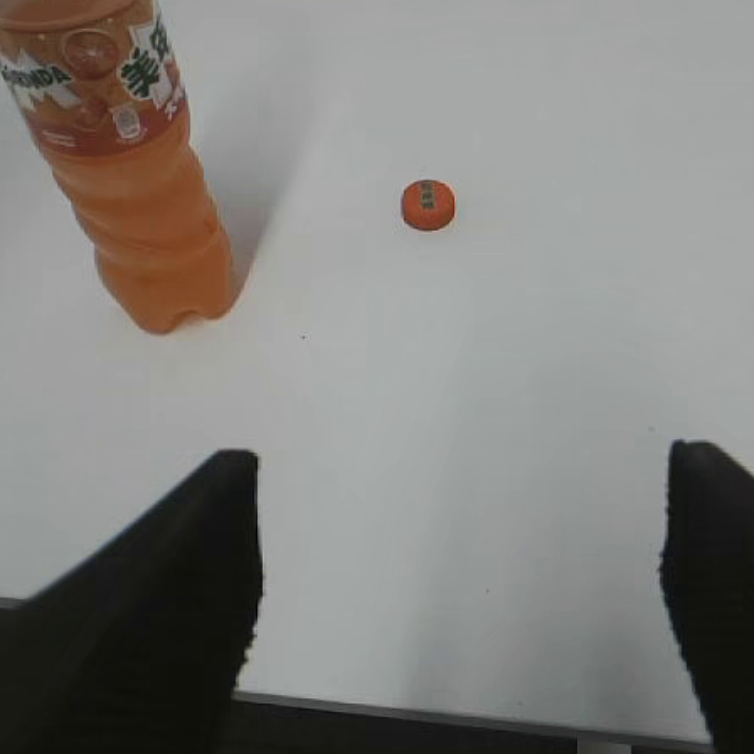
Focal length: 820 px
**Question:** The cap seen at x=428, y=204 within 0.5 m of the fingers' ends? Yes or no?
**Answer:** Yes.

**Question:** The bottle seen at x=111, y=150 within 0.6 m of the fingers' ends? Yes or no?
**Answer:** Yes.

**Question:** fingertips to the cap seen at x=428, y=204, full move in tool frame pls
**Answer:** 0.016 m to the left, 0.047 m down, 0.342 m forward.

